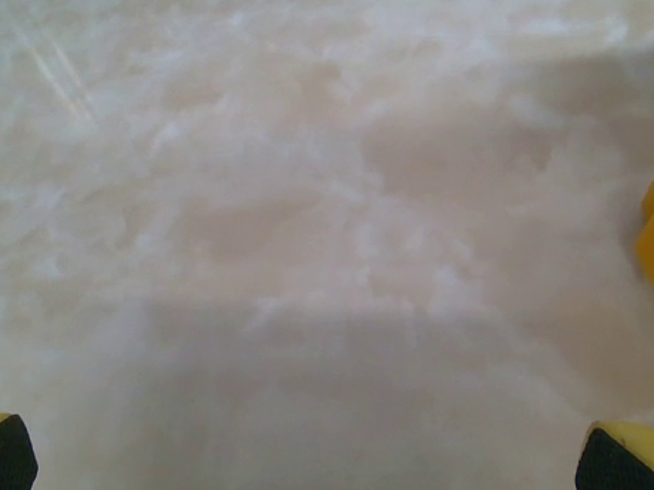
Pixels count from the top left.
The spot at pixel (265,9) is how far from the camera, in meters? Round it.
0.30 m.
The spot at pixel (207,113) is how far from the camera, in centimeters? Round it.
25 cm.
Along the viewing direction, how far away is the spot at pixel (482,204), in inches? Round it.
8 in.
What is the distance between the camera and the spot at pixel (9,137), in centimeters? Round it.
27 cm.
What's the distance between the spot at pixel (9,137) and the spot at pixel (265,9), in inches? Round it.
6 in.
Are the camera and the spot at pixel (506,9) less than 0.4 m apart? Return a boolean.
True
